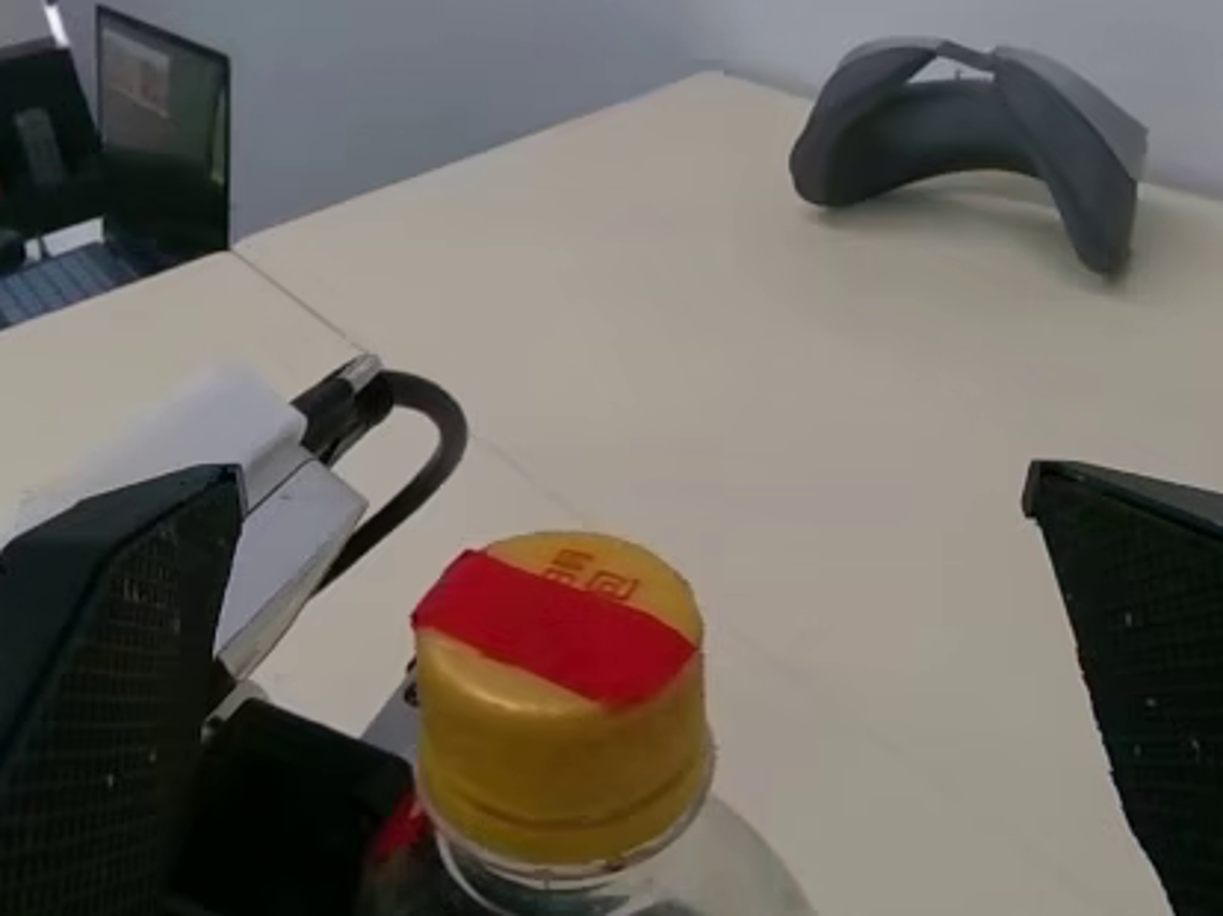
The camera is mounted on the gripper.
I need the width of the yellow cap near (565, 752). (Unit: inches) 0.9 inches
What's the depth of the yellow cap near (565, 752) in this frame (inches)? 3.6 inches
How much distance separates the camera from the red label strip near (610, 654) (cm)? 9.4 centimetres
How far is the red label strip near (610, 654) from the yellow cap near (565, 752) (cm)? 0.8 centimetres
